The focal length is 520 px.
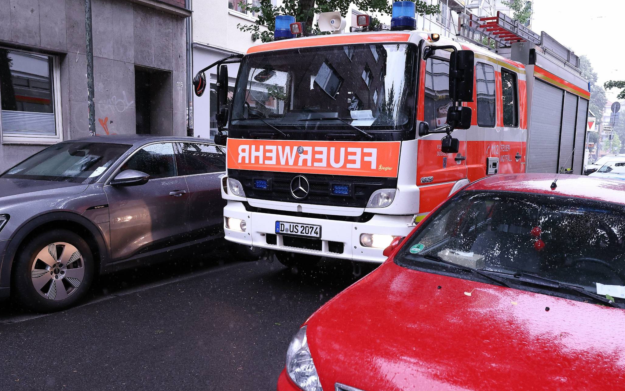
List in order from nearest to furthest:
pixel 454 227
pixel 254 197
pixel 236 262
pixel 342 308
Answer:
pixel 342 308 < pixel 454 227 < pixel 254 197 < pixel 236 262

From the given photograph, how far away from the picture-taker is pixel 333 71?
204 inches

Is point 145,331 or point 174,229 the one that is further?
point 174,229

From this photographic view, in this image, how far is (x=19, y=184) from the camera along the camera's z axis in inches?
202

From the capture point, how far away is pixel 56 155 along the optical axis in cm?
587

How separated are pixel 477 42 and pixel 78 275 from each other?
6.87 metres

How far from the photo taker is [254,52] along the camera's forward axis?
19.0 feet

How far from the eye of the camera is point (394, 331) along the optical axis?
2.23m

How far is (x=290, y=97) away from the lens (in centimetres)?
536

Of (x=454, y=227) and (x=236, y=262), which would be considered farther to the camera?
(x=236, y=262)

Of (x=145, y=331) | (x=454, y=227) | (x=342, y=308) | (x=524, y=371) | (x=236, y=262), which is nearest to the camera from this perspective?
(x=524, y=371)

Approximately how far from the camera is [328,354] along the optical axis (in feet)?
7.14

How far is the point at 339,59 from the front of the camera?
518cm

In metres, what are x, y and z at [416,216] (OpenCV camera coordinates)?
(0.96, 0.19, 4.79)

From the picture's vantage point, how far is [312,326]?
2.42 metres

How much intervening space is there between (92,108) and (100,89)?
2.44m

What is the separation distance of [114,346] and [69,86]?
8772 millimetres

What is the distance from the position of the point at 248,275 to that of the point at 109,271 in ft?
5.31

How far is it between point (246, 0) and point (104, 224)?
12738 millimetres

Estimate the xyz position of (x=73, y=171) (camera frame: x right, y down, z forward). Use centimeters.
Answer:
(-252, -26, 549)

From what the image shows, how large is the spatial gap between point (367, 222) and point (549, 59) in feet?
18.7

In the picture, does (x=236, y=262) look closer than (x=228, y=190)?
No

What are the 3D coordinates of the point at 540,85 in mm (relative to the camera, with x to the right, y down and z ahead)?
(3535, -1700, 8042)
